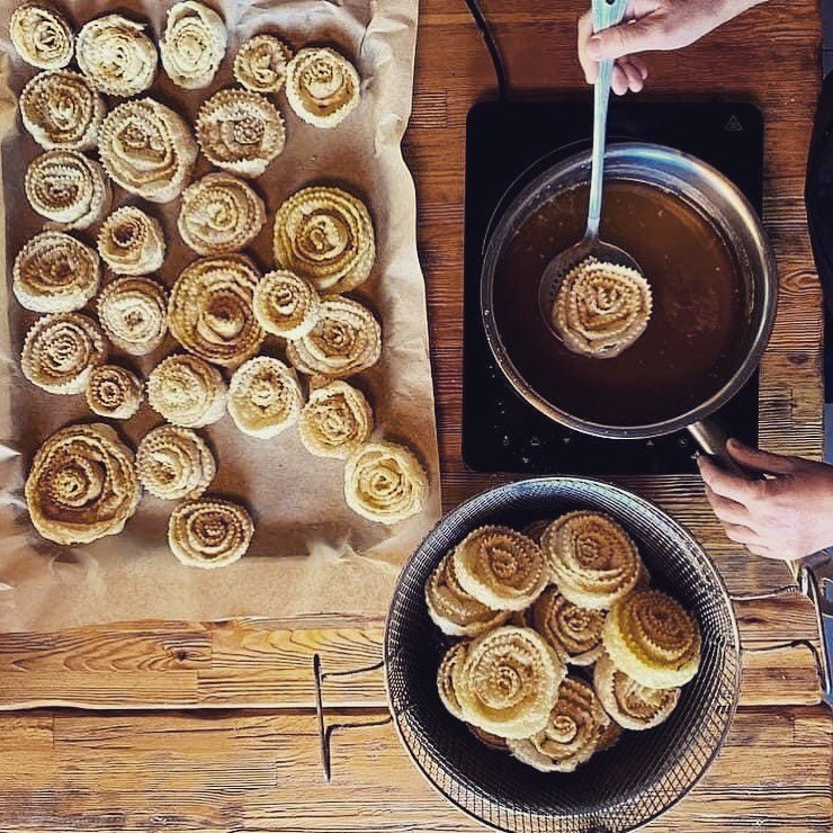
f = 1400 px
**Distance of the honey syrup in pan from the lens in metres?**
1.29 meters

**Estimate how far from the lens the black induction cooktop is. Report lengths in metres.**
1.32 meters

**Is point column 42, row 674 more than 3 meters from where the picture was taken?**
no

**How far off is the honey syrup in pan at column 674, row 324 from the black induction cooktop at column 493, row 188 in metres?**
0.21 meters

